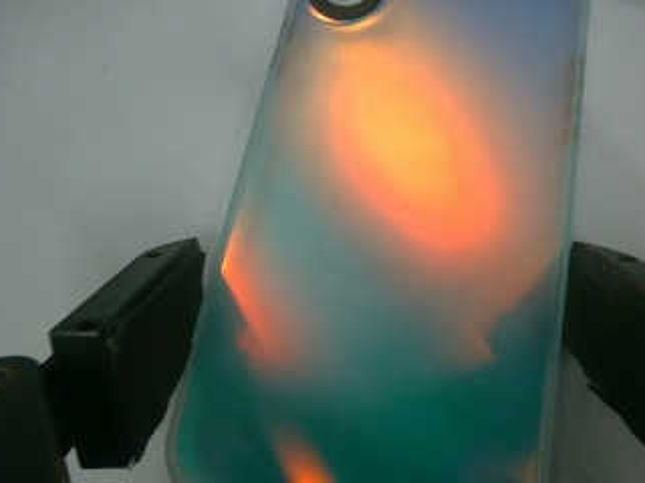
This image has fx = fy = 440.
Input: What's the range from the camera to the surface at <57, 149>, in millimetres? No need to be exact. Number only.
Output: 113
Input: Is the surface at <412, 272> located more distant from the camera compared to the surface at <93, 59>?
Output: No.
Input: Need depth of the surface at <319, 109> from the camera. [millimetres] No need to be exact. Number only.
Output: 103
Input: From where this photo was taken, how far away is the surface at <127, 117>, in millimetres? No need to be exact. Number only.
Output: 114
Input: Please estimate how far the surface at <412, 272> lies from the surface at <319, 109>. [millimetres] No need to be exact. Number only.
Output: 45
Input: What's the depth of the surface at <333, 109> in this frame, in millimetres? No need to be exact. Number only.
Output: 103
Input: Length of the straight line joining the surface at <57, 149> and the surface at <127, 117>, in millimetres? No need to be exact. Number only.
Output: 19
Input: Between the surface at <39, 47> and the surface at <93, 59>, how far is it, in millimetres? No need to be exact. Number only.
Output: 16
